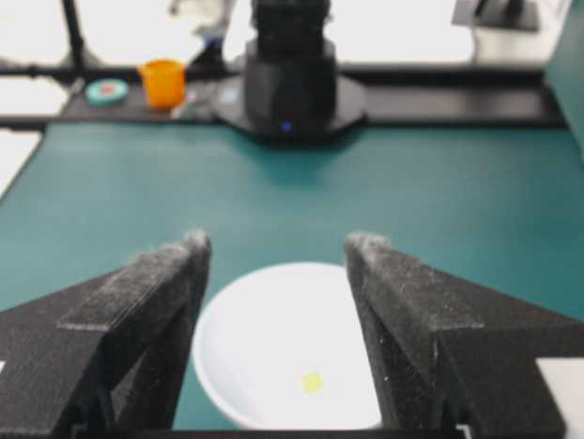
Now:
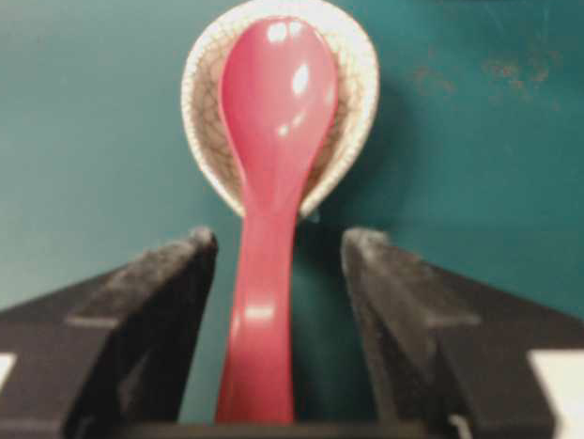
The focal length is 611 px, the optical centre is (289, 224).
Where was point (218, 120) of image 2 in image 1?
out of view
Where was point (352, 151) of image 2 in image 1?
out of view
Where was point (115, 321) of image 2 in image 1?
on the gripper
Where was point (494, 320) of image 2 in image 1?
on the gripper
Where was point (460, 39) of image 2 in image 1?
out of view
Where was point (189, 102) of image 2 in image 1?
out of view
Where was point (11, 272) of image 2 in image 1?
out of view
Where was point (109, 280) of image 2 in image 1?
on the gripper
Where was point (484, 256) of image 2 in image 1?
out of view
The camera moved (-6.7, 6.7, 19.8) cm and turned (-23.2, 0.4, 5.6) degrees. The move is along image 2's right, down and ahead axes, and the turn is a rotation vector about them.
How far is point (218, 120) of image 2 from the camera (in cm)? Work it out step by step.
Match in image 1: out of view, so can't triangulate
Depth: about 20.3 cm
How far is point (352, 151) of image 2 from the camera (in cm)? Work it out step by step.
Match in image 1: out of view, so can't triangulate
Depth: about 18.2 cm
